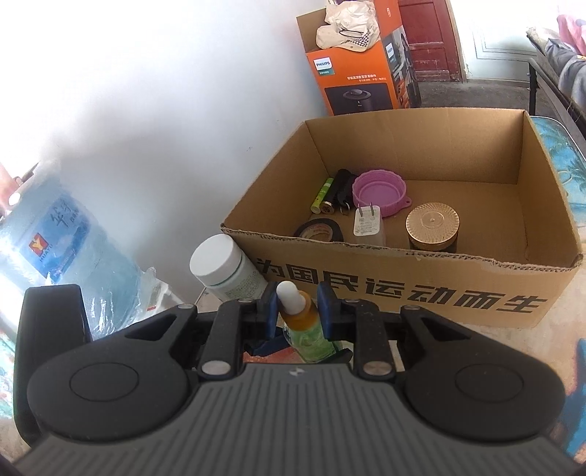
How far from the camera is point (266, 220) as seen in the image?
0.317 m

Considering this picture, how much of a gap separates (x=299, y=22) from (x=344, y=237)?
4.168ft

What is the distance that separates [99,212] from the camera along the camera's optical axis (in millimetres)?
659

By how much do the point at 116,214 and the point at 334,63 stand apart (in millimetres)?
1152

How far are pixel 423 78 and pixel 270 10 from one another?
1190 mm

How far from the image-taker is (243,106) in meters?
1.056

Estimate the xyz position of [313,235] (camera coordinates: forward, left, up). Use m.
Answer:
(0.362, -0.023, -0.014)

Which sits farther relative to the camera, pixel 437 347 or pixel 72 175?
pixel 72 175

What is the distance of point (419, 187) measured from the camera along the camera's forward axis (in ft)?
1.155

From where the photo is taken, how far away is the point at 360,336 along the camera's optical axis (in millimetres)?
73

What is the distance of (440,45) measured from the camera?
1.377m

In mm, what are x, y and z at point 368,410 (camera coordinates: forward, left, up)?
(44, -14, -36)

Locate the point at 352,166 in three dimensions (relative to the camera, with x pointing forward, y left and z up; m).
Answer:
(0.399, -0.084, 0.087)

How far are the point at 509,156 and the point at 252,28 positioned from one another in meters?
1.203

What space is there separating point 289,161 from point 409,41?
1.833 meters

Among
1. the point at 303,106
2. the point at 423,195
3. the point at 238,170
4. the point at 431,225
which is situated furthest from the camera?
the point at 303,106

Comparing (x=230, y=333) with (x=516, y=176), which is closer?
(x=230, y=333)

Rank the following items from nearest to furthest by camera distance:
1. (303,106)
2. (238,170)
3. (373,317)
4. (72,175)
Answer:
(373,317)
(72,175)
(238,170)
(303,106)

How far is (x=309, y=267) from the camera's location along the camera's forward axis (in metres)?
0.239

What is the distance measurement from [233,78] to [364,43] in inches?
23.25

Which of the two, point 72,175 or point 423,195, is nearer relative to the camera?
point 423,195

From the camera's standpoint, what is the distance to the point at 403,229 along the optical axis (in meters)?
0.316

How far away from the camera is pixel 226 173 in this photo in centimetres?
103.9
